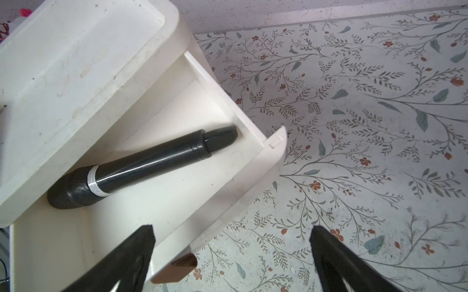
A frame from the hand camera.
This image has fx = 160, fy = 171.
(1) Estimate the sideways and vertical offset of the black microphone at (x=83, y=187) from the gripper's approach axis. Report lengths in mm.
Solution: left: 169 mm and down: 36 mm
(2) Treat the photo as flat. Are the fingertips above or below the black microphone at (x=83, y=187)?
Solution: below
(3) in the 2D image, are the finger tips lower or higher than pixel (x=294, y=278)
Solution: higher
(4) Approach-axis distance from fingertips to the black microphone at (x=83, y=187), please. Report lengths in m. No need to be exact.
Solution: approx. 0.08 m
